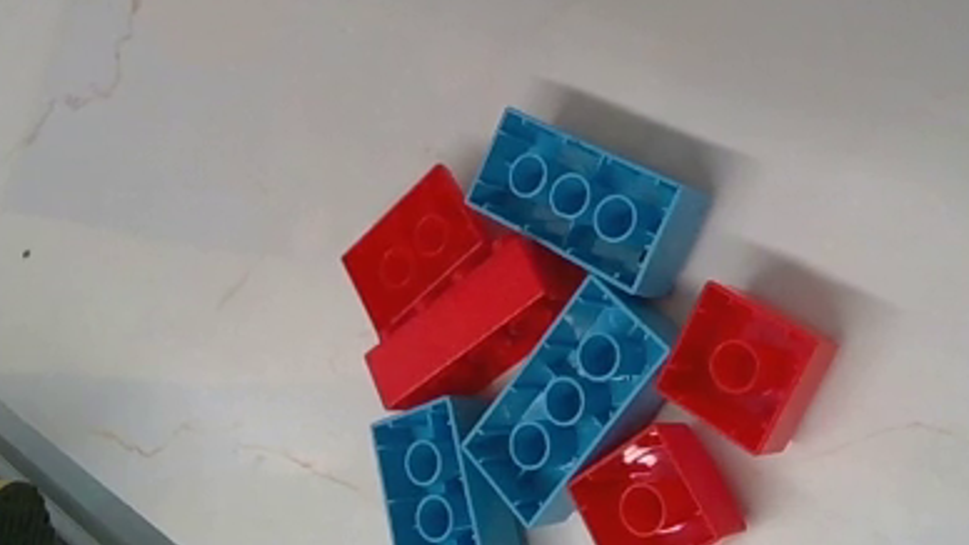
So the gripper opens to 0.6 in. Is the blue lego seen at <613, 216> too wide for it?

Yes

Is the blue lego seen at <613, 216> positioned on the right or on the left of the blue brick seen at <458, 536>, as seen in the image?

right

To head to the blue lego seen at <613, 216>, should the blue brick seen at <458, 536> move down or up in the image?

up

